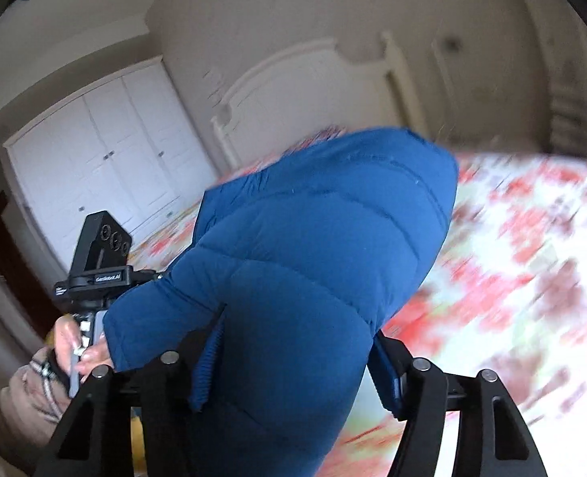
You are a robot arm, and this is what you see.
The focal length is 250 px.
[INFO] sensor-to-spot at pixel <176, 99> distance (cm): 193.9
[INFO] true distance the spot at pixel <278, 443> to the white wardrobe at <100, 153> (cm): 231.2
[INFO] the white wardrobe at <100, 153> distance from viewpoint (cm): 151.9
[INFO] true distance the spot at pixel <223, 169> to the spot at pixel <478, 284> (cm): 230.2
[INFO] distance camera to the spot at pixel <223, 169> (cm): 221.1
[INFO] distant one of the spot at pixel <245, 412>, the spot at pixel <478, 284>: spot at pixel <478, 284>
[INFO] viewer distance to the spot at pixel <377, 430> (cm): 12.1
